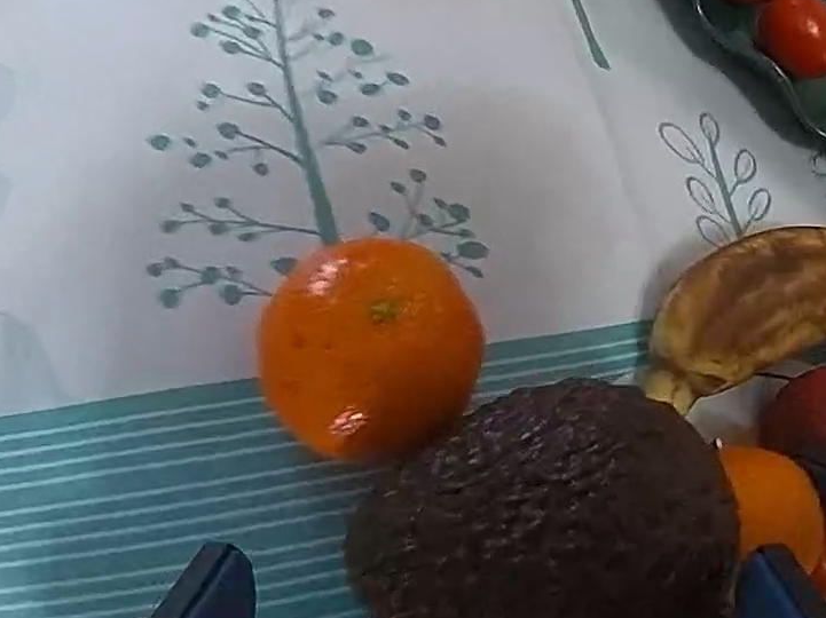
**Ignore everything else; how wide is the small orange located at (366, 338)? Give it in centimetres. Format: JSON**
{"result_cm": 4.5}

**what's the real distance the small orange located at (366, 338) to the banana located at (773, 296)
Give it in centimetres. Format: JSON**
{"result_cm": 10.5}

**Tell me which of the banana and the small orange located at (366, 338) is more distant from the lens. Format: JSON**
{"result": "banana"}

